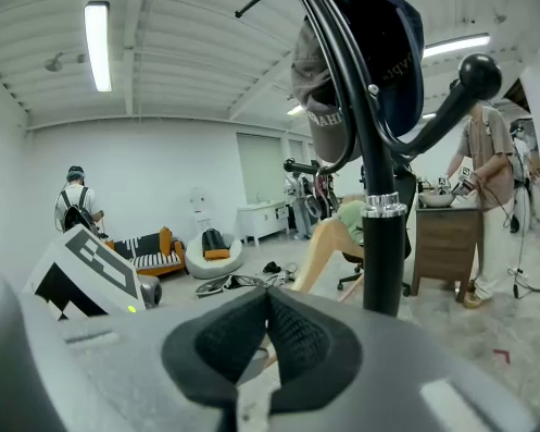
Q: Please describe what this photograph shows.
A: The photograph shows a wide-angle view from a gripper in a white-walled room, with caps hanging on a black stand in the foreground and people, seating and wooden furniture in the background.
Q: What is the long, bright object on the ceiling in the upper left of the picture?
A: It is a fluorescent-style ceiling light.
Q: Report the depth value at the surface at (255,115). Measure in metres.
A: approx. 3.54 m
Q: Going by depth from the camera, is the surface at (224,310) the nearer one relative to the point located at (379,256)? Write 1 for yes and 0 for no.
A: 1
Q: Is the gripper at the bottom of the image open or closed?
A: The gripper is partly open, with a gap between its dark fingers.
